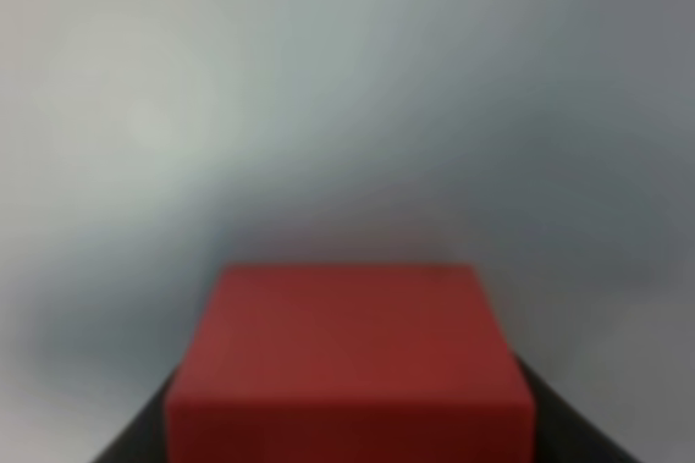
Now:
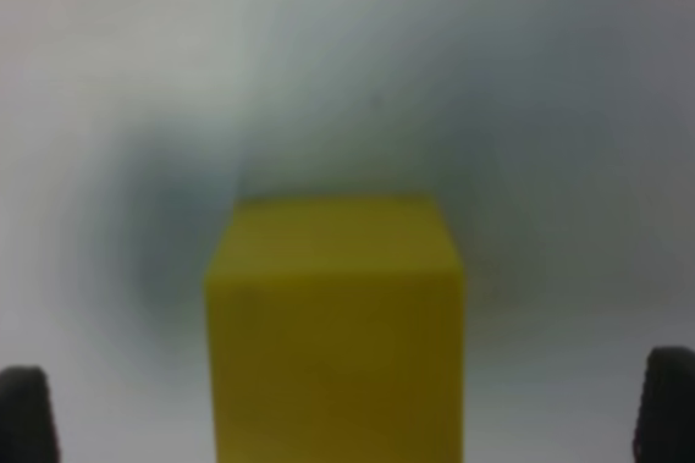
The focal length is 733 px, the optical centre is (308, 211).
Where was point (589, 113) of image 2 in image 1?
out of view
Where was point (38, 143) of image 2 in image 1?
out of view
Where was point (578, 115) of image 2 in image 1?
out of view
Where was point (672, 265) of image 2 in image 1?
out of view
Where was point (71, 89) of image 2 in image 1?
out of view
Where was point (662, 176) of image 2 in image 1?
out of view
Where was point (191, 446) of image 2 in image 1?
out of view
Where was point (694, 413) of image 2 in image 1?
on the gripper
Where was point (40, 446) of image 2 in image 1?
on the gripper
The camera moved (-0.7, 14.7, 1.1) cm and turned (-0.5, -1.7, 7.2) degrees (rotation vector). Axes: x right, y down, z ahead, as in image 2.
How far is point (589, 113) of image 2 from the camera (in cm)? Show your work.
Same point in image 1: out of view, so can't triangulate
Depth: about 13.9 cm
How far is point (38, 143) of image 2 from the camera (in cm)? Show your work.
Same point in image 1: out of view, so can't triangulate
Depth: about 14.5 cm
